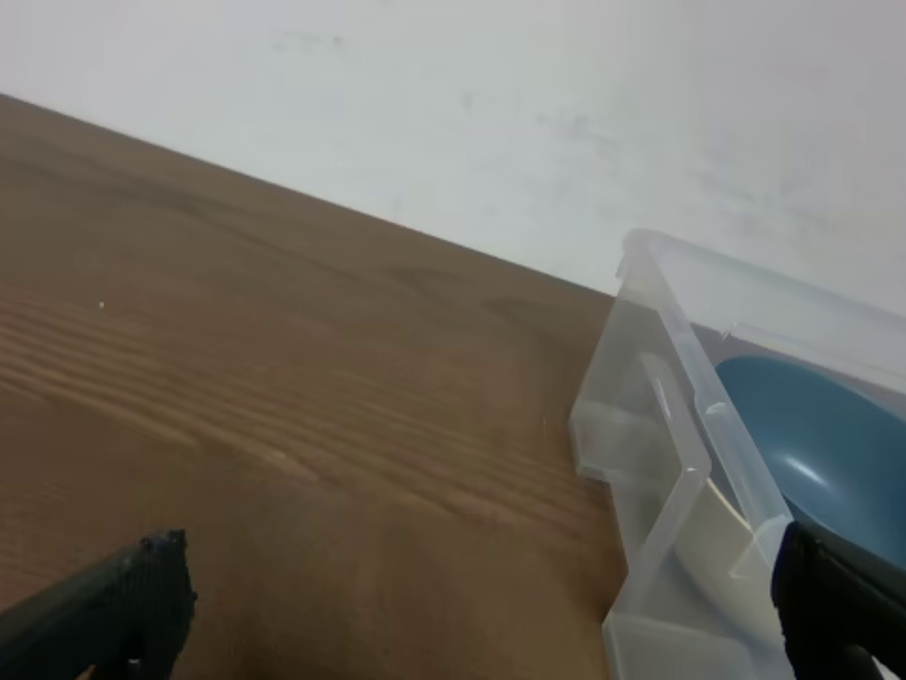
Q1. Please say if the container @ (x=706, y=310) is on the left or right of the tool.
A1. Right

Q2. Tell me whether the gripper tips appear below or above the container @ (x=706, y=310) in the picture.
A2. Below

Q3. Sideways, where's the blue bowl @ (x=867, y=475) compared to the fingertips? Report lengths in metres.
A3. 0.238 m right

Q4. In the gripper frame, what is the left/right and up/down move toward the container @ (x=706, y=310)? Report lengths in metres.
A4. 0.155 m right, 0.087 m down

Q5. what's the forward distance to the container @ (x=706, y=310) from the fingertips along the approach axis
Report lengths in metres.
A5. 0.301 m

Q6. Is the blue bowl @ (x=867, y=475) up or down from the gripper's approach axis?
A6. Down

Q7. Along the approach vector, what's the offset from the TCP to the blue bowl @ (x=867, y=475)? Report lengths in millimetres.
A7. 222 mm

